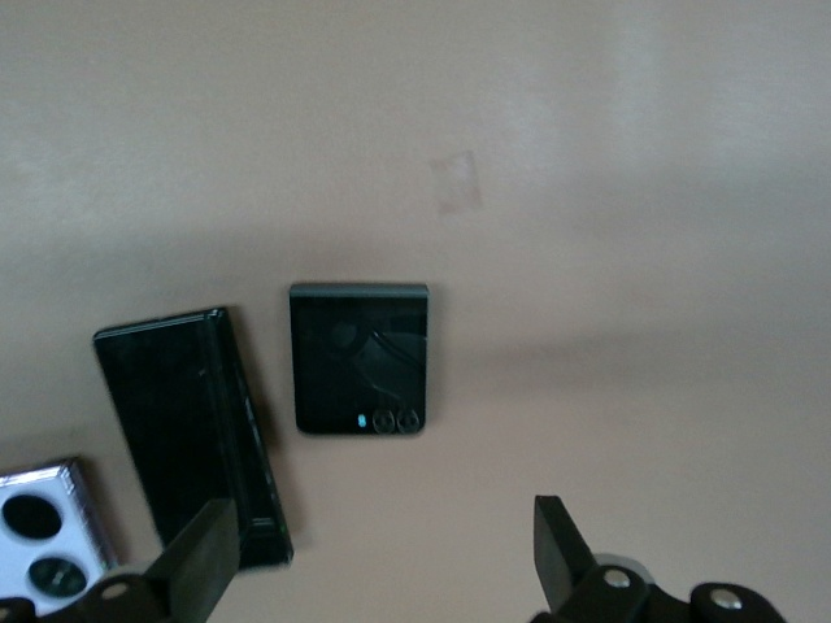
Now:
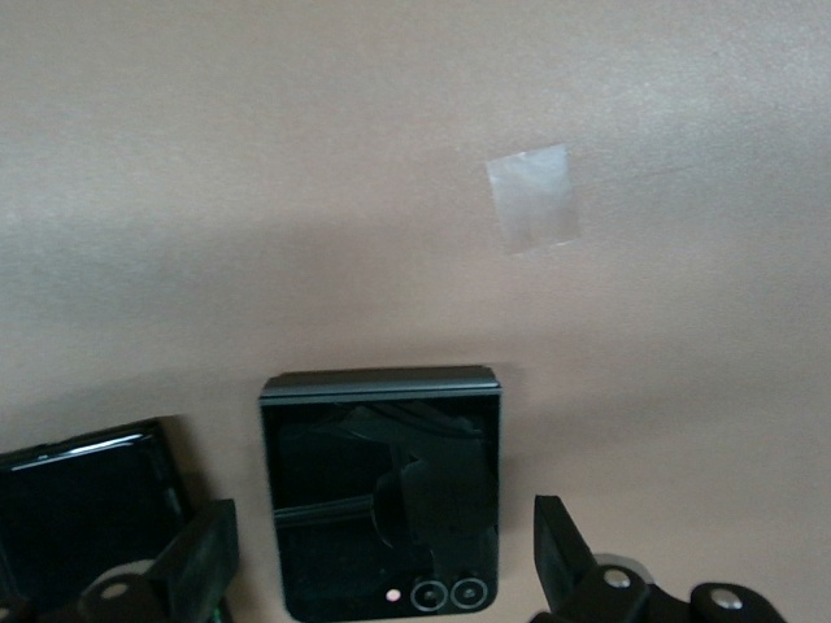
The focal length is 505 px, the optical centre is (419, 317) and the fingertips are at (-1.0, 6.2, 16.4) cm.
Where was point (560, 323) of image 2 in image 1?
[469, 260]
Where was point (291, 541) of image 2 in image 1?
[302, 382]
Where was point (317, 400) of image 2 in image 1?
[323, 295]
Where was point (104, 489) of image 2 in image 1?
[192, 344]
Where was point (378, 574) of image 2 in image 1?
[353, 405]
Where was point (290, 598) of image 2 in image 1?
[299, 419]
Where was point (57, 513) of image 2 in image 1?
[163, 357]
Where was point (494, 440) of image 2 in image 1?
[424, 326]
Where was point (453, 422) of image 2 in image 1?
[400, 312]
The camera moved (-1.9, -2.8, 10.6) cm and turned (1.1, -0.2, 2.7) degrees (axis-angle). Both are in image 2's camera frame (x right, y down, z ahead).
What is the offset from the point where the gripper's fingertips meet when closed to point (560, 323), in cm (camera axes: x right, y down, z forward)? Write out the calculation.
Match in image 1: (469, 260)
Lens distortion: small
Corrected for the turn = (469, 260) rotated by (-1.1, 0.2, -2.7) degrees = (468, 267)
Disparity in x = 468 - 560 = -92 px
Pixels from centre = 468 - 419 = 49 px
Depth = (focal length * move right - pixels from centre * move ahead) / disparity = (505 * (-1.9) - 49 * 10.6) / (-92) = (-959.5 - 519.4) / (-92) = -1478.9 / (-92) = 16.1 cm
Right of the camera = (x - centre x) * depth / focal length = (560 - 419) * 16.1 / 505 = 4.5 cm
Down from the camera = (y - centre y) * depth / focal length = (323 - 317) * 16.1 / 505 = 0.2 cm
Offset = (right, down, depth) - fingertips = (4.5, 0.2, 16.1) - (-1.0, 6.2, 16.4) = (5.5, -6.0, -0.3) cm
If I closed now, would that point be between the fingertips? no
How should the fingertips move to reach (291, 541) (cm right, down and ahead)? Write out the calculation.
Match in image 1: (302, 382)
Lens distortion: small
Corrected for the turn = (302, 382) rotated by (-1.1, 0.2, -2.7) degrees = (307, 397)
Disparity in y = 397 - 541 = -144 px
Pixels from centre = 397 - 317 = 80 px
Depth = (focal length * move down - pixels from centre * move ahead) / disparity = (505 * (-2.8) - 80 * 10.6) / (-144) = (-1414 - 848) / (-144) = -2262 / (-144) = 15.7 cm
Right of the camera = (x - centre x) * depth / focal length = (291 - 419) * 15.7 / 505 = -4.0 cm
Down from the camera = (y - centre y) * depth / focal length = (541 - 317) * 15.7 / 505 = 7.0 cm
Offset = (right, down, depth) - fingertips = (-4.0, 7.0, 15.7) - (-1.0, 6.2, 16.4) = (-3.0, 0.8, -0.7) cm
If I closed now, would that point be between the fingertips? maybe
